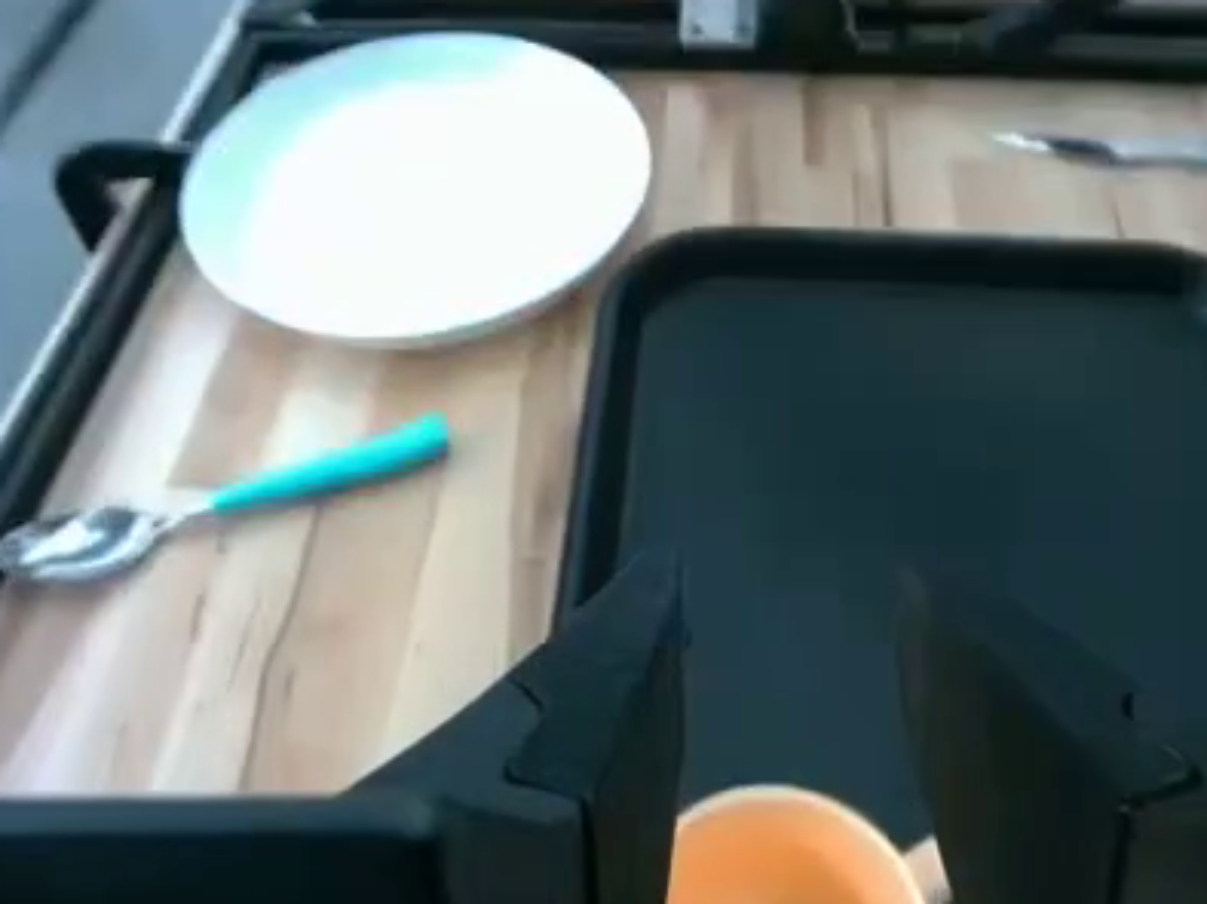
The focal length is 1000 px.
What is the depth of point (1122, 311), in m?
0.556
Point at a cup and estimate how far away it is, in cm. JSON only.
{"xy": [798, 887], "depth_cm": 28.5}
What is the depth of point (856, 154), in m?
0.659
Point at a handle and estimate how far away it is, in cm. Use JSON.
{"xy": [408, 445], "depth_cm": 46.4}
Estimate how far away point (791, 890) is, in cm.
28.5
